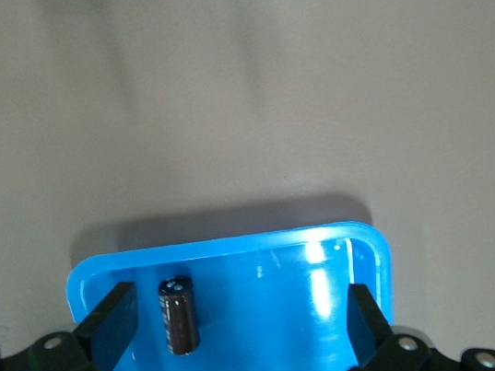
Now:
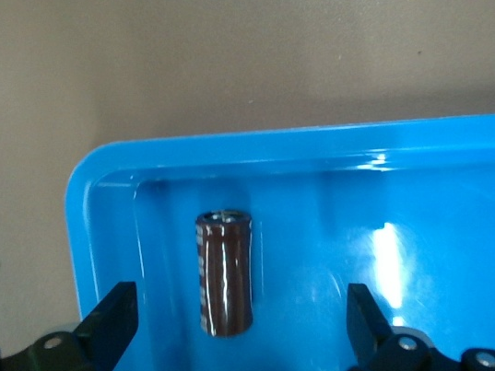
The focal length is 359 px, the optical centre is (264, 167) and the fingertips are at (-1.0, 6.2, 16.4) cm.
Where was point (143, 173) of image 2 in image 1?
[118, 269]
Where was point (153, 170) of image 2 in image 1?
[125, 269]
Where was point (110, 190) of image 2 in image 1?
[97, 281]
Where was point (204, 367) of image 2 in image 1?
out of view
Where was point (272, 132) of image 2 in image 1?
[199, 242]
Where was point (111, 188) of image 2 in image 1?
[97, 280]
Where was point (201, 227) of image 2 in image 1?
[163, 298]
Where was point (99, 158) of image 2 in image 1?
[86, 266]
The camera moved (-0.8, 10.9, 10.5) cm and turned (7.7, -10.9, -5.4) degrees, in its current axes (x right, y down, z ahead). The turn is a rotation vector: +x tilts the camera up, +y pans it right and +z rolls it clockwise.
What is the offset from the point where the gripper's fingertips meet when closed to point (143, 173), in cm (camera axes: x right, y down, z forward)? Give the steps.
In image 1: (118, 269)
Lens distortion: small
Corrected for the turn = (118, 269) rotated by (-7.7, 10.9, 5.4) degrees = (177, 304)
Disparity in y = 304 - 173 = 131 px
Pixels from centre = 304 - 167 = 137 px
Depth = (focal length * move down - pixels from centre * move ahead) / disparity = (359 * 10.9 - 137 * 10.5) / 131 = (3913.1 - 1438.5) / 131 = 2474.6 / 131 = 18.9 cm
Right of the camera = (x - centre x) * depth / focal length = (143 - 264) * 18.9 / 359 = -6.4 cm
Down from the camera = (y - centre y) * depth / focal length = (173 - 167) * 18.9 / 359 = 0.3 cm
From the fingertips = (right, down, depth) - fingertips = (-6.4, 0.3, 18.9) - (-1.0, 6.2, 16.4) = (-5.4, -5.9, 2.5) cm
Is that point where the fingertips would close? no
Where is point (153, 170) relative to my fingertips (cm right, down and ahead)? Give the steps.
In image 1: (125, 269)
Lens distortion: small
Corrected for the turn = (125, 269) rotated by (-7.7, 10.9, 5.4) degrees = (184, 306)
Disparity in y = 306 - 170 = 136 px
Pixels from centre = 306 - 167 = 139 px
Depth = (focal length * move down - pixels from centre * move ahead) / disparity = (359 * 10.9 - 139 * 10.5) / 136 = (3913.1 - 1459.5) / 136 = 2453.6 / 136 = 18.0 cm
Right of the camera = (x - centre x) * depth / focal length = (153 - 264) * 18.0 / 359 = -5.6 cm
Down from the camera = (y - centre y) * depth / focal length = (170 - 167) * 18.0 / 359 = 0.2 cm
From the fingertips = (right, down, depth) - fingertips = (-5.6, 0.2, 18.0) - (-1.0, 6.2, 16.4) = (-4.6, -6.0, 1.6) cm
Is that point where the fingertips would close? no
